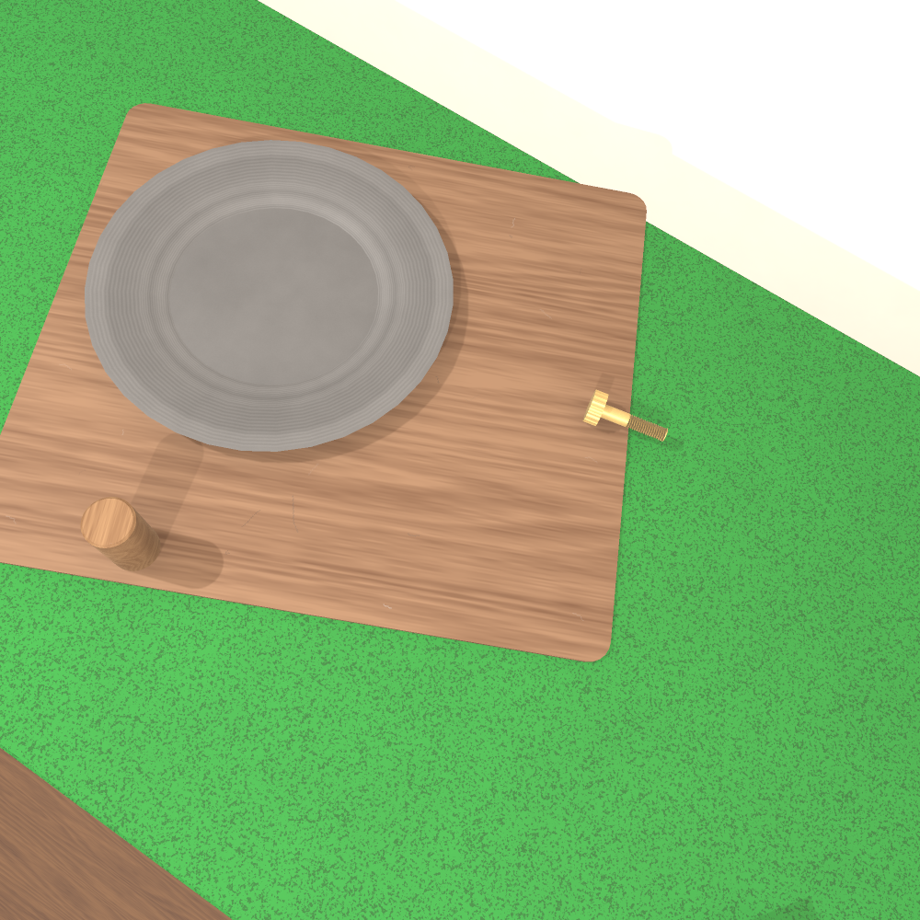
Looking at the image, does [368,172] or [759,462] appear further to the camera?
[368,172]

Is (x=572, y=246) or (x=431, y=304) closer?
(x=431, y=304)

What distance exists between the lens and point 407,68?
104.8cm

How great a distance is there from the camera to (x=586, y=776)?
49.8cm

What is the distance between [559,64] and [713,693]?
0.704 m

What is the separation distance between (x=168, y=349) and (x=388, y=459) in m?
0.169

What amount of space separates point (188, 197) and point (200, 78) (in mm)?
129

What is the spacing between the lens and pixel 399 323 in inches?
23.01

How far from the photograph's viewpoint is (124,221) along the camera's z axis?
0.589m

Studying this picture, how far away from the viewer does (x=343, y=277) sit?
23.65 inches

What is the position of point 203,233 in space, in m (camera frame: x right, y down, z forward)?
(-0.188, -0.167, 0.604)

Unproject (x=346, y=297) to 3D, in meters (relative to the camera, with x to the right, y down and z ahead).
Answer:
(-0.082, -0.118, 0.595)

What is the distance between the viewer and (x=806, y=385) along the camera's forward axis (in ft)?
2.005

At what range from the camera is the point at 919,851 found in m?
0.500

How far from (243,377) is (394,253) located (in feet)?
0.474

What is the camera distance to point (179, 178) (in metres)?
0.607
